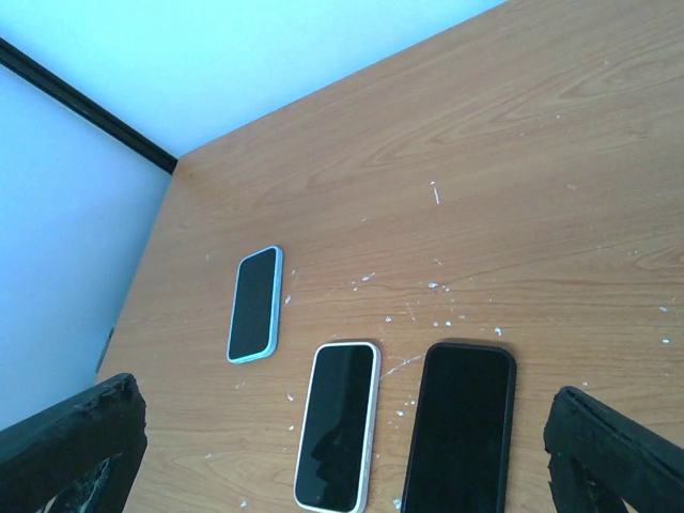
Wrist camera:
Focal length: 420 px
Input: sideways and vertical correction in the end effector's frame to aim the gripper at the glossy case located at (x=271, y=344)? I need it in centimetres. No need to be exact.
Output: Left 9cm and down 25cm
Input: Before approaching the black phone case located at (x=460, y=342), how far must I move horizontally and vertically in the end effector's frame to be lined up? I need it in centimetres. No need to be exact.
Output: Right 10cm and down 17cm
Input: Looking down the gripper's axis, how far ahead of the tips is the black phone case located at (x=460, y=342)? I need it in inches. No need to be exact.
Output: 9in
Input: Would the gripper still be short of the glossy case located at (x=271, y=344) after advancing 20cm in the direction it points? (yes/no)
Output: Yes
